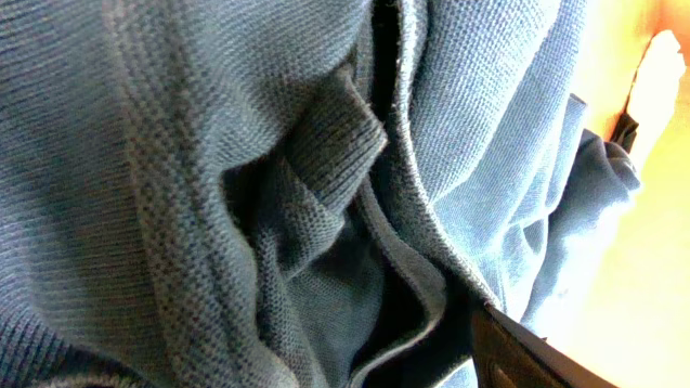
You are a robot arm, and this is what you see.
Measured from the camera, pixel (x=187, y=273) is 2.4 inches away.
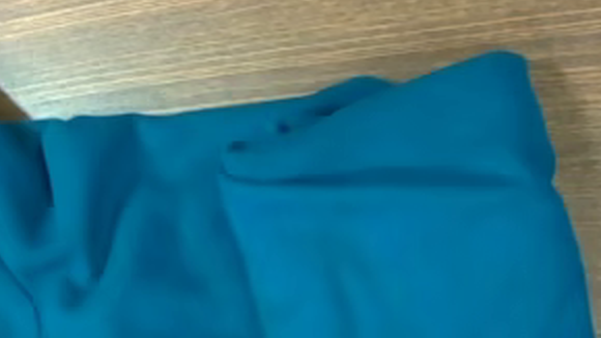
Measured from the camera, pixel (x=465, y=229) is 10.1 inches away.
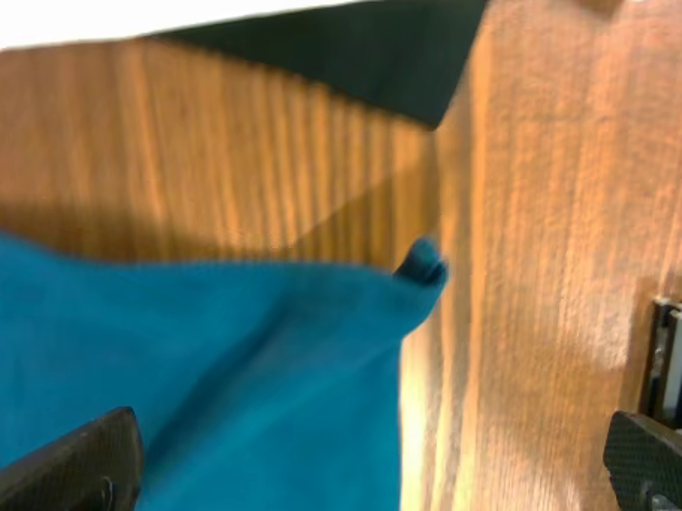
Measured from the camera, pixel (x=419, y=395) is 9.4 inches away.
